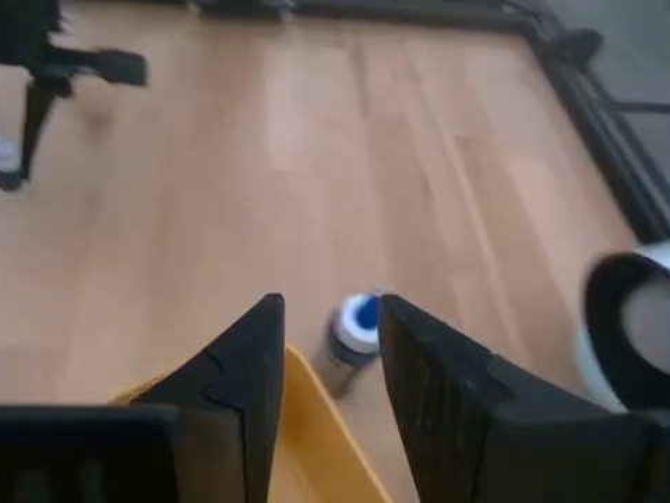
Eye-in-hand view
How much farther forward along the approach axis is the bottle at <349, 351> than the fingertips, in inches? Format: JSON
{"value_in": 4.4}
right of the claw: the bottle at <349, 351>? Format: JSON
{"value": true}
